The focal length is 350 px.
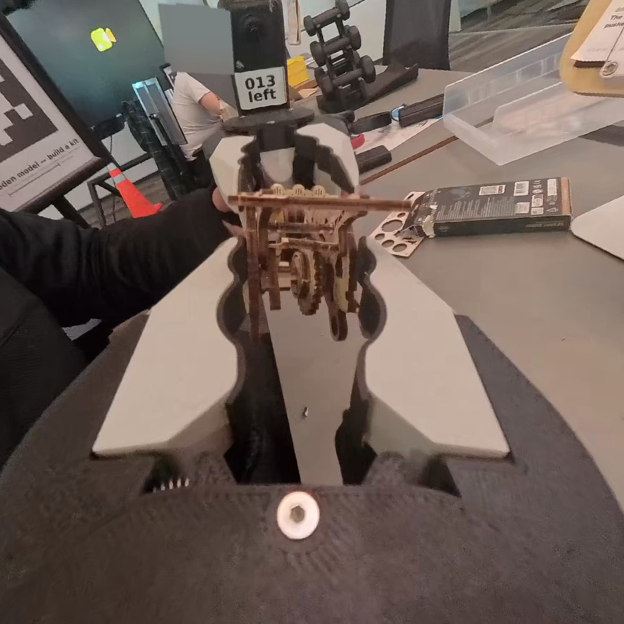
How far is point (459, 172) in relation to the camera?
60.7 cm

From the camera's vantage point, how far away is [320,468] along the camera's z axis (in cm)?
34.4

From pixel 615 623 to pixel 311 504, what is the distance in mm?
39

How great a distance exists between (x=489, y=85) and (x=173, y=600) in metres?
0.858

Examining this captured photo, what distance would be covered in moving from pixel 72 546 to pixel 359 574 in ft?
0.123

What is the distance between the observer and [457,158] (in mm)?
642

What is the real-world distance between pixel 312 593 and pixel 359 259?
0.099 metres

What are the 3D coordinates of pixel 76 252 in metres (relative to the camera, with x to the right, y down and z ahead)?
(-0.286, -0.077, 0.414)

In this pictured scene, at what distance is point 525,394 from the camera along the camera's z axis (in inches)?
2.97

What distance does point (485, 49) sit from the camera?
126.62 inches

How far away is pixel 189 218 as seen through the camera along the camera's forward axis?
382 millimetres

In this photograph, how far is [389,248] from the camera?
1.730ft

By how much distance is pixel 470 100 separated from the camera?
668 mm

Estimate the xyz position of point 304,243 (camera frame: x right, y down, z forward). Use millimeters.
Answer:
(-3, -27, 132)

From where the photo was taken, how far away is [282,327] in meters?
0.498

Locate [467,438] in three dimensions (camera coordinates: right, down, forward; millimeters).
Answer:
(28, 22, 67)
